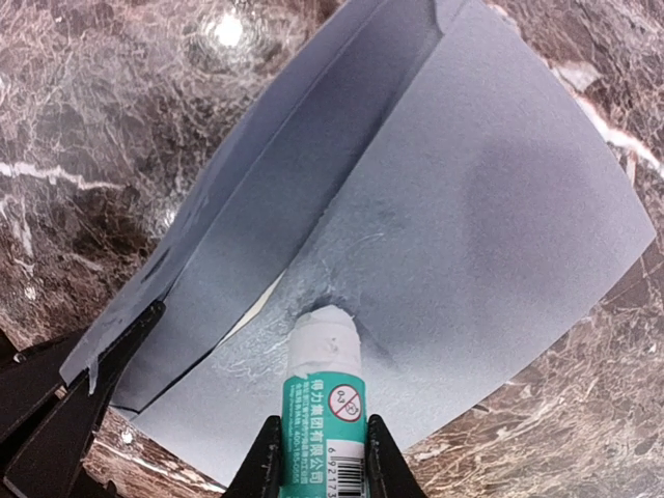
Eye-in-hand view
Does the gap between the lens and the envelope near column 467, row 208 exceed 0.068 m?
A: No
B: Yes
B
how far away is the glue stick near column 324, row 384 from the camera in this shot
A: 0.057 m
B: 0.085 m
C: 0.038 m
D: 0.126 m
B
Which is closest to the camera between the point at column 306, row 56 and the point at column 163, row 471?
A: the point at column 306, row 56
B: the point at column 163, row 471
A
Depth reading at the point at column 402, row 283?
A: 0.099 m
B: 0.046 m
A
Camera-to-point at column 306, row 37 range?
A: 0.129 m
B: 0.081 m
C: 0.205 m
B
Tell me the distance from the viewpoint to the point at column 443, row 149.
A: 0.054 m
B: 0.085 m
B
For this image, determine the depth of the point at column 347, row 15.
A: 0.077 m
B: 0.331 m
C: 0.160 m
A
